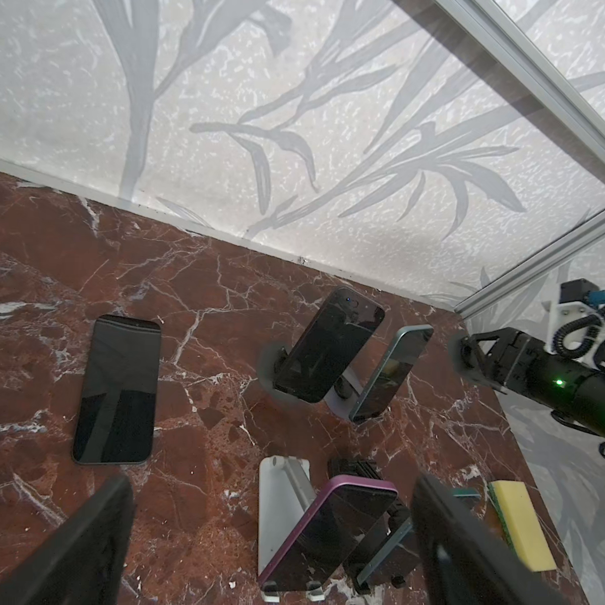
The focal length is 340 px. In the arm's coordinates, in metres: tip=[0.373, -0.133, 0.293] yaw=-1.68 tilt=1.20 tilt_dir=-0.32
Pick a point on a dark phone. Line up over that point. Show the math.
Dark phone: at (118, 398)
Where the gripper would land: (105, 566)
Offset right in the image ≈ -0.026 m (measured in the arm's xy plane; from this camera angle, the point appears right of the landing spot)
Offset up in the image ≈ 0.129 m
Image right, in the arm's axes = (cos(yaw), sin(yaw)) = (cos(-1.68), sin(-1.68)) = (-0.109, -0.994)
Image up, in the arm's axes = (-sin(yaw), cos(yaw)) = (0.994, -0.109)
Move = offset right × image right + offset up × image up = -0.026 × (-0.109, -0.994) + 0.129 × (0.994, -0.109) = (0.131, 0.012) m
Target = tip + move = (0.373, -0.133) + (0.131, 0.012) = (0.504, -0.121) m
Distance to move = √(0.131² + 0.012²) = 0.132 m
Lined up already (within 0.02 m)? 0.132 ≥ 0.02, so no
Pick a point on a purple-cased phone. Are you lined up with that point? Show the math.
Purple-cased phone: at (353, 500)
Where the gripper would land: (105, 566)
Offset right in the image ≈ 0.160 m
Offset up in the image ≈ 0.037 m
Image right, in the arm's axes = (cos(yaw), sin(yaw)) = (cos(-1.68), sin(-1.68)) = (-0.109, -0.994)
Image up, in the arm's axes = (-sin(yaw), cos(yaw)) = (0.994, -0.109)
Move = offset right × image right + offset up × image up = 0.160 × (-0.109, -0.994) + 0.037 × (0.994, -0.109) = (0.019, -0.163) m
Target = tip + move = (0.373, -0.133) + (0.019, -0.163) = (0.392, -0.296) m
Distance to move = √(0.019² + (-0.163)²) = 0.164 m
Lined up (within 0.02 m)? 0.164 ≥ 0.02, so no
